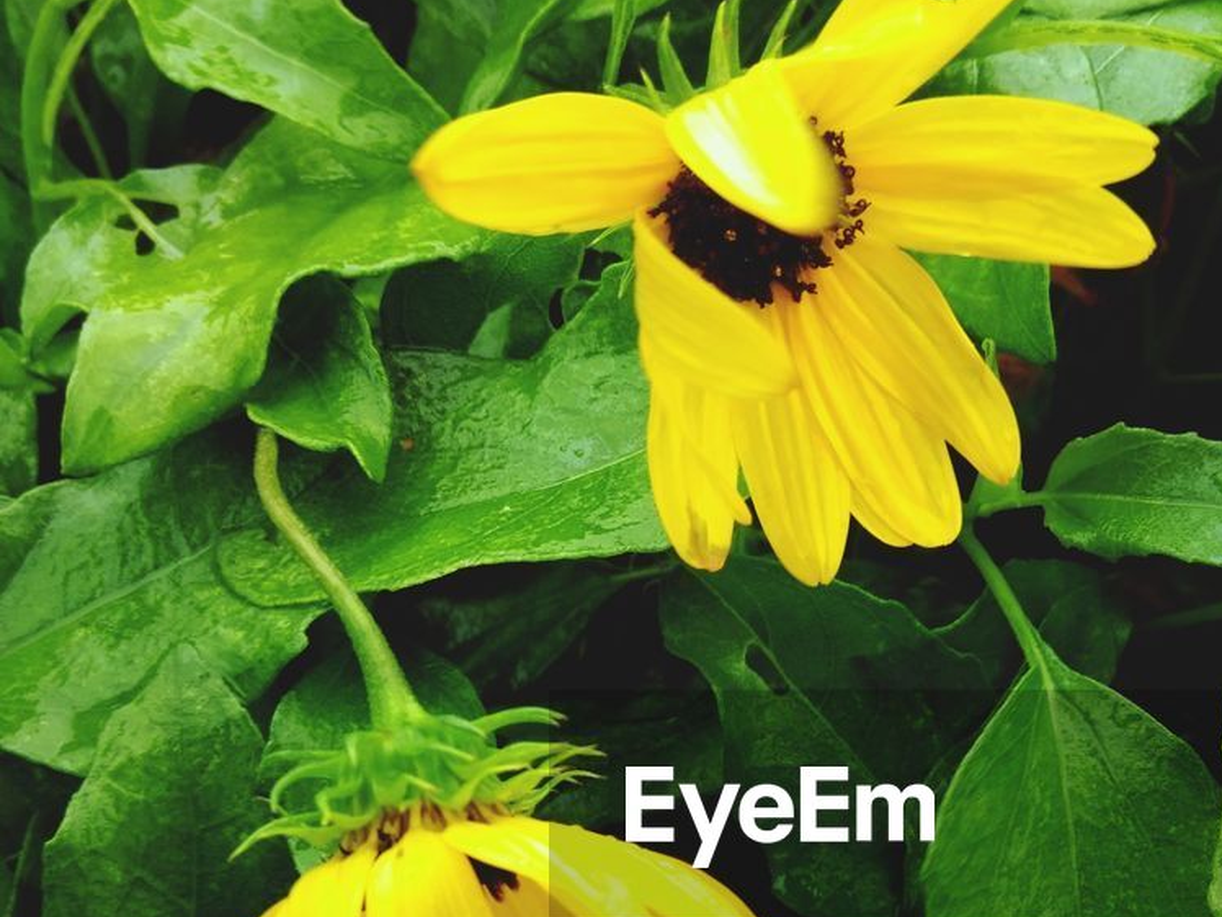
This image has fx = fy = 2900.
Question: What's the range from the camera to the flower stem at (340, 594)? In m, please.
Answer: 0.244 metres

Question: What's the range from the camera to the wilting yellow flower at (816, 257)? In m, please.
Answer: 0.250 metres

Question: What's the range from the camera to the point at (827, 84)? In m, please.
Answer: 0.225 metres

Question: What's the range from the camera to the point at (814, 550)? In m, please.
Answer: 0.251 metres

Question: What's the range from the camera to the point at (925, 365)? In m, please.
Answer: 0.249 metres

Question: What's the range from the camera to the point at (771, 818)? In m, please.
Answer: 0.271 metres

